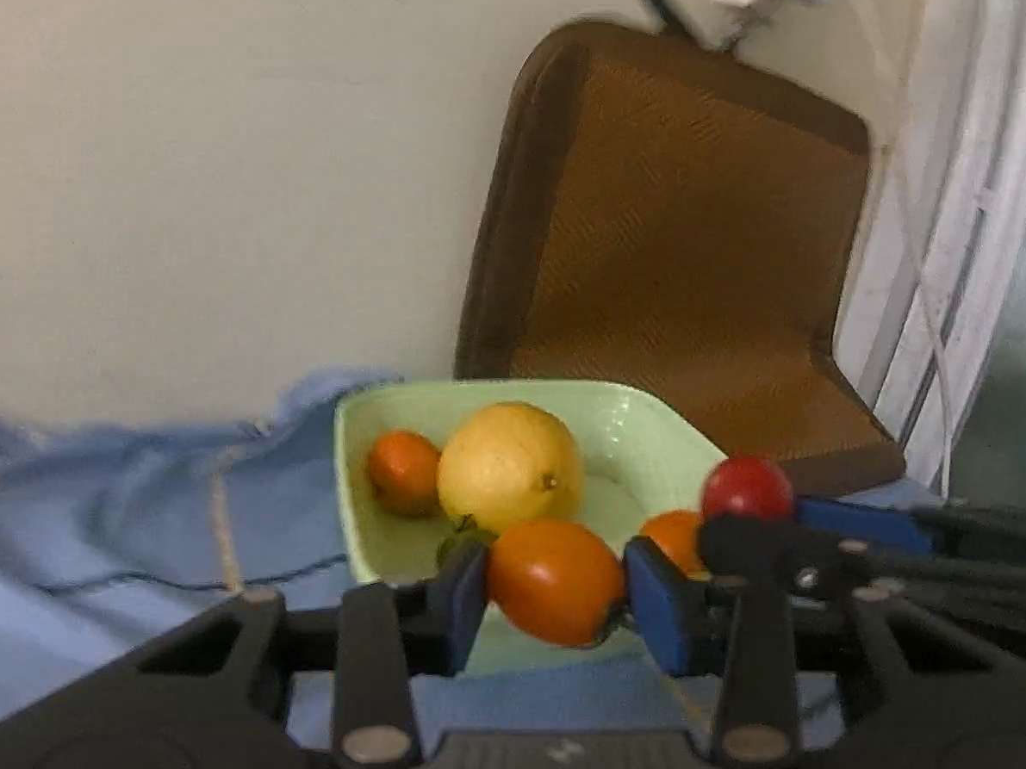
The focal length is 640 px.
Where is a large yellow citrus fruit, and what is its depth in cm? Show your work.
Position in the image: (508, 466)
Endpoints: (437, 482), (577, 449)
Span in pixels = √((577 - 437)² + (482 - 449)²) = 144 px
Physical span ≈ 6.2 cm
Distance = focal length · physical span / span in pixels = 640 · 6.2 / 144 = 27.6 cm
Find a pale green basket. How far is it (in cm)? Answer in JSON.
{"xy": [647, 462], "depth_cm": 33.6}
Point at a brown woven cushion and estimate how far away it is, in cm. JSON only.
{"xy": [671, 213], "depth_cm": 39.8}
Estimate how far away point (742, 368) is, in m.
0.497
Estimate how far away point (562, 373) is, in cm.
41.6
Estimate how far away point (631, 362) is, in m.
0.439
